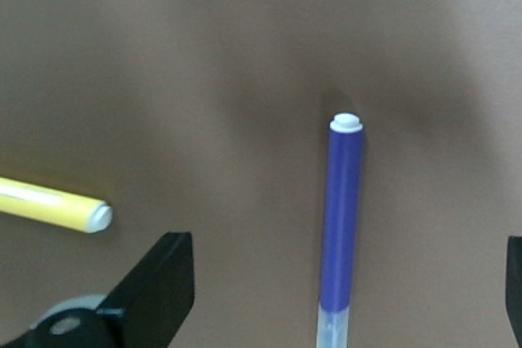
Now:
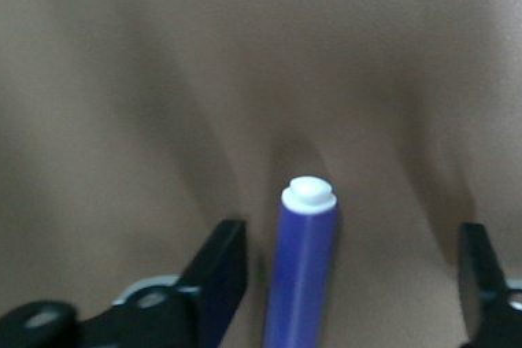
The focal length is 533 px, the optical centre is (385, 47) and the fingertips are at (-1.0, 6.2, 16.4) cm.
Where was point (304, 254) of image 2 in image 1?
[346, 158]
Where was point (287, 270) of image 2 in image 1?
[335, 174]
